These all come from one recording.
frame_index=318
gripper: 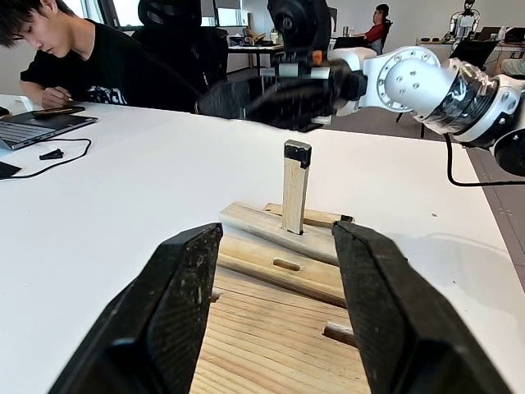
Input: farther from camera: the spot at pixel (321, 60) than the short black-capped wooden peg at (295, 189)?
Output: Nope.
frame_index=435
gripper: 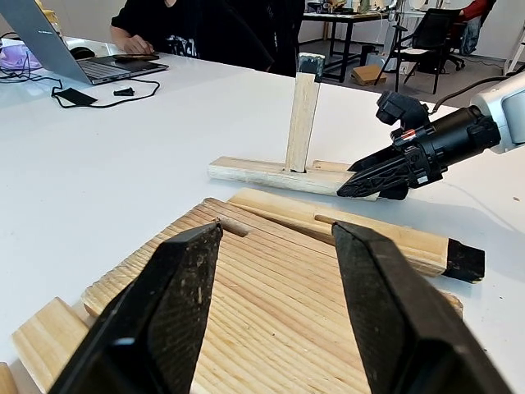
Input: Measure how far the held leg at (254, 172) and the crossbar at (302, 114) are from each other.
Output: Around 9.1 centimetres.
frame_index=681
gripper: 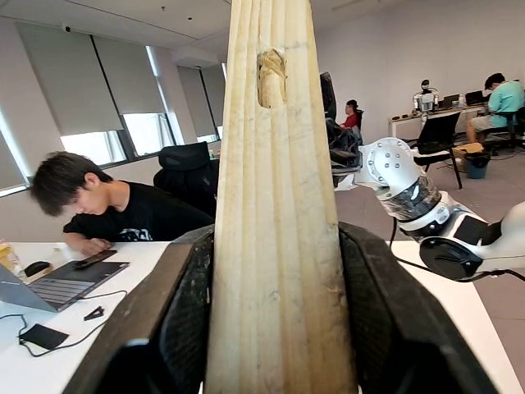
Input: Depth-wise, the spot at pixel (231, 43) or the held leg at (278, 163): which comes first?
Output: The held leg at (278, 163).
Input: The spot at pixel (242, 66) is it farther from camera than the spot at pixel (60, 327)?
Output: Nope.
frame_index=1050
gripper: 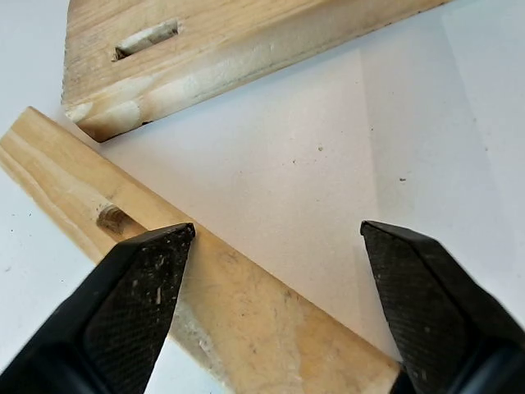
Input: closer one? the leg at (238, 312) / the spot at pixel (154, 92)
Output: The leg at (238, 312).
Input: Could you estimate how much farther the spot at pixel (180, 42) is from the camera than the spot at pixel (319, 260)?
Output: Around 2.7 centimetres.
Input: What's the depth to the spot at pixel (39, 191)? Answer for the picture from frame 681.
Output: Around 77.2 centimetres.
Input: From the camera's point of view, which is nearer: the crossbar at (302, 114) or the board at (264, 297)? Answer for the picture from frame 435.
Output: The board.
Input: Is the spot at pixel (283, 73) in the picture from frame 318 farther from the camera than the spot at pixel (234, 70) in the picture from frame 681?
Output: Yep.
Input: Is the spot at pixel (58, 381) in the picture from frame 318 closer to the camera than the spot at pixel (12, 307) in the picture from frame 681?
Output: Yep.
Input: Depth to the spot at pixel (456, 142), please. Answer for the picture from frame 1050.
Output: Around 11.1 centimetres.
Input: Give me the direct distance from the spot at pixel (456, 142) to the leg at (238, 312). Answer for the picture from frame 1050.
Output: Around 11.8 centimetres.
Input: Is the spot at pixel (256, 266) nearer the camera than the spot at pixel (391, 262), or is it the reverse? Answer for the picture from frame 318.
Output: The spot at pixel (391, 262).
